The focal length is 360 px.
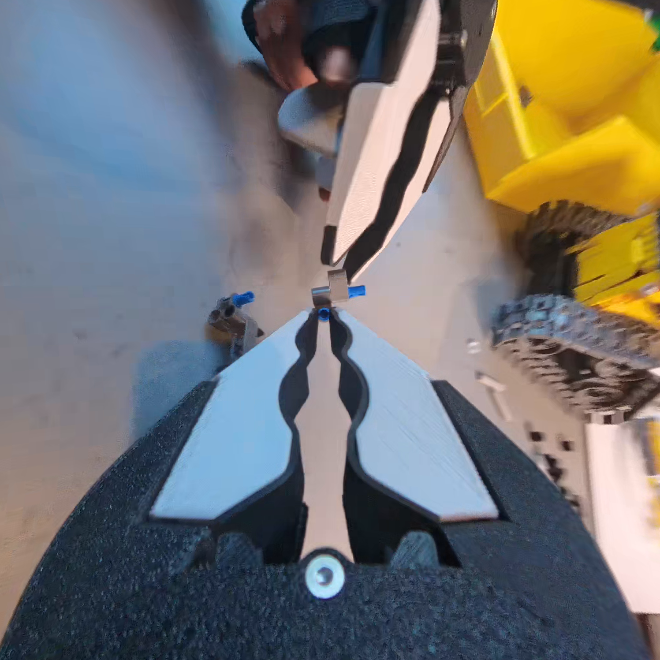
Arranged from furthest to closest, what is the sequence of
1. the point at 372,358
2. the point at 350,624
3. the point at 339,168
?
the point at 339,168 > the point at 372,358 > the point at 350,624

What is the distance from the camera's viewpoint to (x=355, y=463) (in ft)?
0.235

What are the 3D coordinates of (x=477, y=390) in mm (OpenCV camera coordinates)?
(104, 43, 247)

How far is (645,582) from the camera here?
0.285 metres

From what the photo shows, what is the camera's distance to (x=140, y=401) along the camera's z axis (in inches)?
5.44

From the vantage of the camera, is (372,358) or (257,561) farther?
(372,358)

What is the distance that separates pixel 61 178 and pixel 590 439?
0.398 metres

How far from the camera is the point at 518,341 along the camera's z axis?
266mm

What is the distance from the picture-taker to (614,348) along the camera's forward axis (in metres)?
0.233

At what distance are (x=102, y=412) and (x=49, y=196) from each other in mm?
89

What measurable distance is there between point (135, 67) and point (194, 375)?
0.157m

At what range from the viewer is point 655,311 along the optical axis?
0.733ft

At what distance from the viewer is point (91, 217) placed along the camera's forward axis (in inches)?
5.90

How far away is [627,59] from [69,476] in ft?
2.124

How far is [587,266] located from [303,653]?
317 mm

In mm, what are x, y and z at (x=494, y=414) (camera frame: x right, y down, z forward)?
(117, 61, 249)

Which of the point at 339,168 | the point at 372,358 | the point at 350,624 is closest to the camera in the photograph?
the point at 350,624

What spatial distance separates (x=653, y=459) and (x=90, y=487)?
1.481ft

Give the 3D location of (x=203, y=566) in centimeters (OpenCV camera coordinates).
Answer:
(-2.1, 4.0, 5.7)

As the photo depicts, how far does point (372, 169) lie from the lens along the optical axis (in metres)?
0.139

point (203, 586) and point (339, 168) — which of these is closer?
point (203, 586)

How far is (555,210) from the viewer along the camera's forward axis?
0.306 meters
